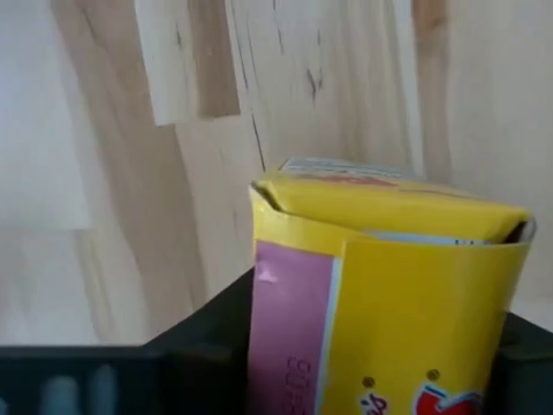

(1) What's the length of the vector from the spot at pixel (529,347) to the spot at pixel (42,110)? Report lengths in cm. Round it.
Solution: That's roughly 23 cm.
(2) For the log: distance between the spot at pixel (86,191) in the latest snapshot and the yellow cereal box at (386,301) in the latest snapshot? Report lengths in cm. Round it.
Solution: Just about 19 cm.
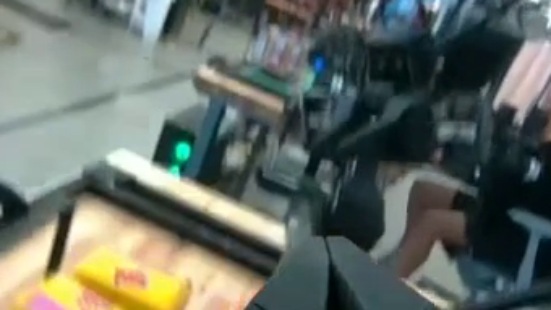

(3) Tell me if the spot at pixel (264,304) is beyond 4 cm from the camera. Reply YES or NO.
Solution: YES
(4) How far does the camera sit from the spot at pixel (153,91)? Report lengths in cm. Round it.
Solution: Close to 437 cm.
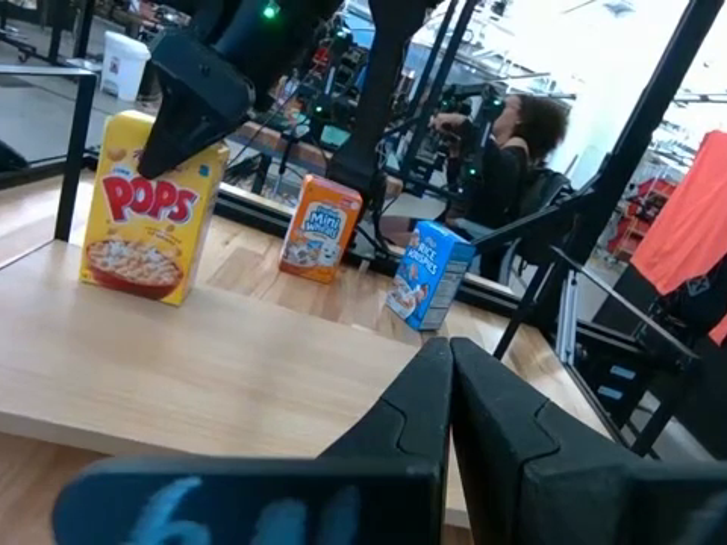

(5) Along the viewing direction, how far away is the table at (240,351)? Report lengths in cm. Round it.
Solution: I'd estimate 36 cm.
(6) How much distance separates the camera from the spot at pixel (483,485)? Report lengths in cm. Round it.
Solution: The camera is 7 cm from the spot at pixel (483,485).
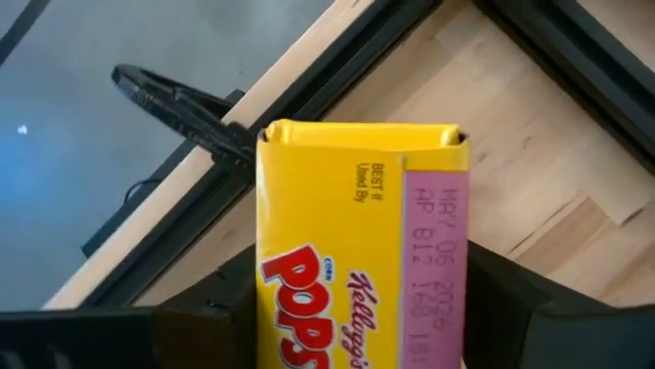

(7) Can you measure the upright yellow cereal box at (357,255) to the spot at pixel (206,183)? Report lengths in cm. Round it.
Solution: They're about 16 cm apart.
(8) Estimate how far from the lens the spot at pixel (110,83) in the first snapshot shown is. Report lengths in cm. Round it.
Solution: Roughly 20 cm from the viewpoint.
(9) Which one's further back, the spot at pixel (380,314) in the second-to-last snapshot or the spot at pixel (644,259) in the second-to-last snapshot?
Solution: It would be the spot at pixel (644,259) in the second-to-last snapshot.
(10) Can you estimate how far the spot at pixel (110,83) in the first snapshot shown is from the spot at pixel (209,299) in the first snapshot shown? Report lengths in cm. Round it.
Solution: Close to 12 cm.
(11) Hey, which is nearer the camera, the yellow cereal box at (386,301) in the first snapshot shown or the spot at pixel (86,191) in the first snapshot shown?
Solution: The yellow cereal box at (386,301) in the first snapshot shown is in front.
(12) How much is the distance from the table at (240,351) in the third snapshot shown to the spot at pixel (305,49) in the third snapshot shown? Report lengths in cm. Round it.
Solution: Around 22 cm.
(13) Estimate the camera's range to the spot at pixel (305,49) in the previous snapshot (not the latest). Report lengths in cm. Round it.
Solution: About 34 cm from the camera.
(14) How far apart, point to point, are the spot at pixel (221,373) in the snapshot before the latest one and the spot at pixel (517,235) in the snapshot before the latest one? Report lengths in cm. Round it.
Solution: Close to 55 cm.
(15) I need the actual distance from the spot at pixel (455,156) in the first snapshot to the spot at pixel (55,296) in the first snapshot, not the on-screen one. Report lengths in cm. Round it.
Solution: Roughly 23 cm.
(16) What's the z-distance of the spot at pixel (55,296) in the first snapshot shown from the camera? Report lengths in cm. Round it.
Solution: 22 cm.
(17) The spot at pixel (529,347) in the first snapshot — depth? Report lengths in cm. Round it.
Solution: Depth: 6 cm.
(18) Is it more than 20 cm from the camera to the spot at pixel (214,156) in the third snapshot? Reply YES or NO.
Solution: YES
